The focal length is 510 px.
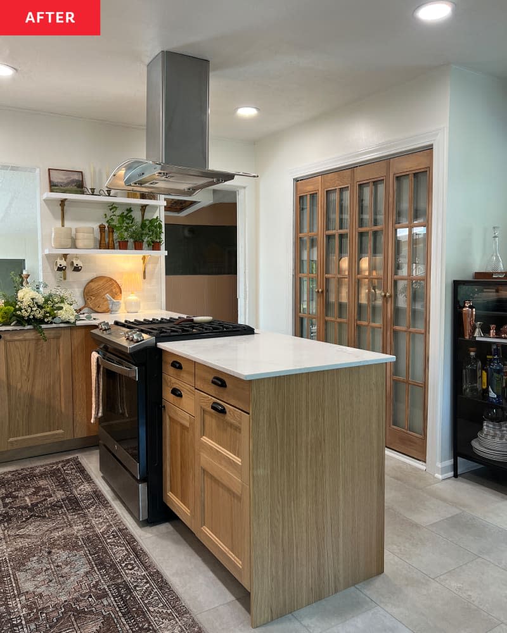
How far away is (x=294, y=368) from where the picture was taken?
1.88 meters

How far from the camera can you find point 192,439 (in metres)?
2.25

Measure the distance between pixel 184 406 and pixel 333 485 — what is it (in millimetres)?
745

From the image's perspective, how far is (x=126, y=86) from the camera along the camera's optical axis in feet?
11.2

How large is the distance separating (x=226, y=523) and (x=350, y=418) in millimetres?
637

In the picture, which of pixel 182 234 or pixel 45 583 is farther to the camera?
pixel 182 234

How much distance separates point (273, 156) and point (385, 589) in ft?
12.2

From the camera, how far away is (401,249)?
3.48 m

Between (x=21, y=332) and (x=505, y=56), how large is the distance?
342 centimetres

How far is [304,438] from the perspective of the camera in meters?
1.93

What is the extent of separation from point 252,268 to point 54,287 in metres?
1.86

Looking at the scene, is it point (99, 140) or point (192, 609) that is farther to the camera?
point (99, 140)

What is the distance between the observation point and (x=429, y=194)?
3219 mm

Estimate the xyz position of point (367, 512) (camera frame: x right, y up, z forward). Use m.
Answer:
(0.47, -0.81, 2.10)

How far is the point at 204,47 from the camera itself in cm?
281

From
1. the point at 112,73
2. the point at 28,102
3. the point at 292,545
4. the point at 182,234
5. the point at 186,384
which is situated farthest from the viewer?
the point at 182,234

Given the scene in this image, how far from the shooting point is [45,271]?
13.4 feet

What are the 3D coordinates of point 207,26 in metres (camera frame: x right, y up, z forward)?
(-0.23, 1.46, 2.57)

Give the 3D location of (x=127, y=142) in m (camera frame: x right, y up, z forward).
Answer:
(-1.08, 1.49, 4.38)

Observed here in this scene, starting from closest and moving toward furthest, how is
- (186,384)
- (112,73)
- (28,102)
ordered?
1. (186,384)
2. (112,73)
3. (28,102)

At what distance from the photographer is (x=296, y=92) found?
11.7 ft

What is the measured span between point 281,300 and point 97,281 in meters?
1.63

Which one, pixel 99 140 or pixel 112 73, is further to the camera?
pixel 99 140
